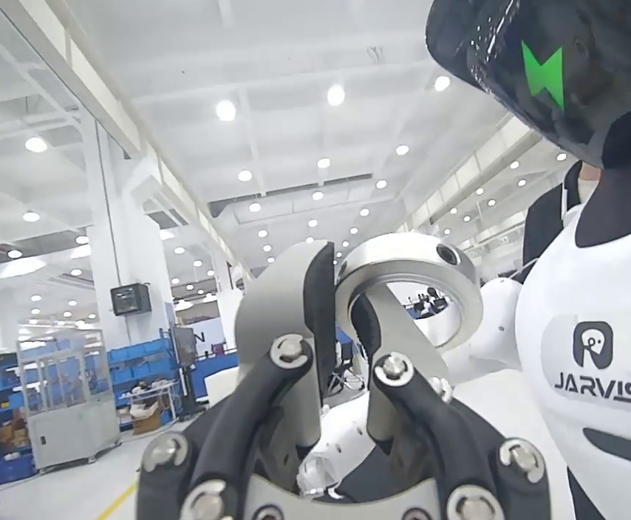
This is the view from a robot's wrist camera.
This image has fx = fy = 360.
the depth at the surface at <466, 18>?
About 0.9 ft.
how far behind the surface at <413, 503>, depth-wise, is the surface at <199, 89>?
Around 17.0 ft, I think.
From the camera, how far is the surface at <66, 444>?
Its depth is about 17.1 ft.
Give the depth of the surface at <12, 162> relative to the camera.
17.9 ft from the camera.
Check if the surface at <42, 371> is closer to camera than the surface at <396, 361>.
Nope.
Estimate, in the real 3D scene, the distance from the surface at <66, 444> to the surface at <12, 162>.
My estimate is 14.2 ft.
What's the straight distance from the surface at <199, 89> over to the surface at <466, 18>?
It's about 18.7 ft.
